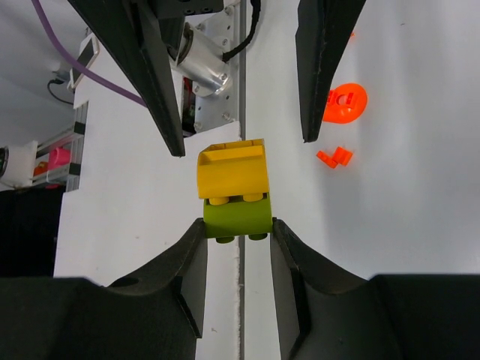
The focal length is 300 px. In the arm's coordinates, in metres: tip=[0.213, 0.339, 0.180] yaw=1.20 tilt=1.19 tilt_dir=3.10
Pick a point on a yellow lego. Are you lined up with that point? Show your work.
Yellow lego: at (230, 168)
Spot straight below the gripper: (239, 226)
Gap right in the image ≈ 0.011 m, after correcting for the viewing angle (in raw pixels, the point is left of the landing spot)
Gap up in the image ≈ 0.024 m
Image right, in the arm's axes = (cos(yaw), sin(yaw)) = (cos(1.20), sin(1.20)) = (0.362, 0.932)
Image up, in the arm's axes = (-sin(yaw), cos(yaw)) = (-0.932, 0.362)
Move = gap right · image right + gap up · image up = 0.011 · (0.362, 0.932) + 0.024 · (-0.932, 0.362) = (-0.018, 0.019) m
Goal = tip + move = (0.213, 0.339) + (-0.018, 0.019) = (0.195, 0.358) m
Distance to move = √((-0.018)² + 0.019²) = 0.026 m
Lined up (within 0.02 m)? 0.026 ≥ 0.02, so no
